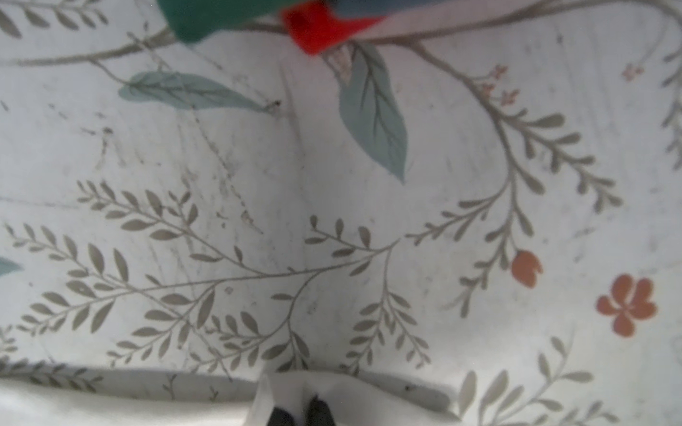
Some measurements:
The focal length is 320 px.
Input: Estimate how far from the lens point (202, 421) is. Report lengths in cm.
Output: about 9.3 cm
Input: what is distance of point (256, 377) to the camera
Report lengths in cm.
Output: about 9.5 cm
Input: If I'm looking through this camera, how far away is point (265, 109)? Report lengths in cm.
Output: about 8.7 cm
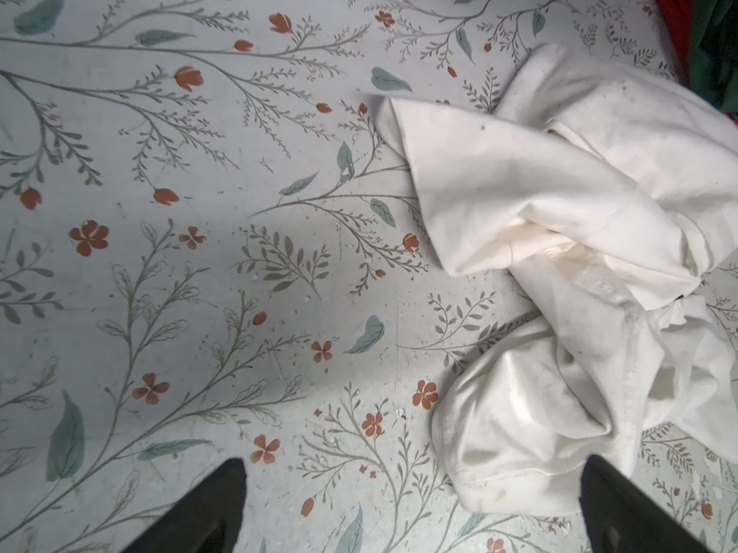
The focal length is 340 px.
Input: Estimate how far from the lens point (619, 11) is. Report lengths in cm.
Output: about 34.6 cm
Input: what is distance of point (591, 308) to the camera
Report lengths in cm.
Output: about 19.4 cm
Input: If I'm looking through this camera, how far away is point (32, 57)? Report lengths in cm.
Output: about 21.0 cm
